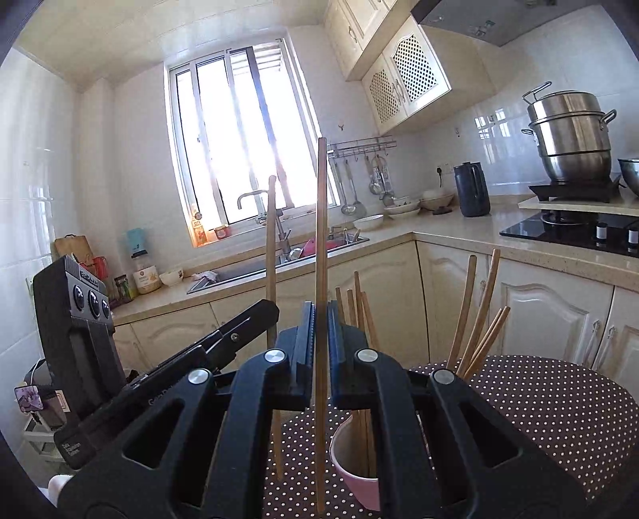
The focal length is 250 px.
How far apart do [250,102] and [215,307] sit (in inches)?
48.84

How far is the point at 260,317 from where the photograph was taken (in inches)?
6.27

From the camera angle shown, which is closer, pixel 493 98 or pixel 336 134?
pixel 493 98

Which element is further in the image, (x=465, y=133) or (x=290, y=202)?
(x=290, y=202)

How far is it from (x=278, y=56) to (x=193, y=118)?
73.6 centimetres

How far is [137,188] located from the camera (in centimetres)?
110.7

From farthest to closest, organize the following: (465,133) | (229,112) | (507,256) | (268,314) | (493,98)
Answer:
(229,112)
(465,133)
(493,98)
(507,256)
(268,314)

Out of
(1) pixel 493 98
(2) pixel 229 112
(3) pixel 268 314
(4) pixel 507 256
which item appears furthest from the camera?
(2) pixel 229 112

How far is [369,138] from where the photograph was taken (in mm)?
1394

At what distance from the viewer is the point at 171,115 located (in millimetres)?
1151

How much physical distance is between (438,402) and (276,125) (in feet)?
5.16

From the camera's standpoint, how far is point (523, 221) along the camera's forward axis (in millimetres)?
569

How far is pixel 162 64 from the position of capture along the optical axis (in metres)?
1.04

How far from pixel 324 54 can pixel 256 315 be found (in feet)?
5.88

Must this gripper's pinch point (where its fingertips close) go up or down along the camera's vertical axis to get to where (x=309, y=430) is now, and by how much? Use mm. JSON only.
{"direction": "down", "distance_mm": 229}

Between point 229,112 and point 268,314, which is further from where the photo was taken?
point 229,112

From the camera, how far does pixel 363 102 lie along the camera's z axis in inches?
53.99

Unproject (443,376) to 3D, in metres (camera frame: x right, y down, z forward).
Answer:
(0.041, 0.043, 0.067)

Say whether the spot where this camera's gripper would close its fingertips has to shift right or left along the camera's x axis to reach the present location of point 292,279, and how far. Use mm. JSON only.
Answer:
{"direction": "left", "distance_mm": 103}

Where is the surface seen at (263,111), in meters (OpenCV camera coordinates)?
(-0.358, -0.839, 1.327)

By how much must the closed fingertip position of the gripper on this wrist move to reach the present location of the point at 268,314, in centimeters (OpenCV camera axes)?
(-3.8, 1.0, 3.6)

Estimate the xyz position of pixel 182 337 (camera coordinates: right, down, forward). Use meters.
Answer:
(-0.535, 0.347, 0.796)

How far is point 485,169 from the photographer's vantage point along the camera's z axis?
96.3 cm

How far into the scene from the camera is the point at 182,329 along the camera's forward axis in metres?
0.79

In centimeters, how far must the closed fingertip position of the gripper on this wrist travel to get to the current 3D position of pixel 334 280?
76.3

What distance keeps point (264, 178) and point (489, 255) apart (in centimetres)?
122.1

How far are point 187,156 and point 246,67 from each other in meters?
0.73
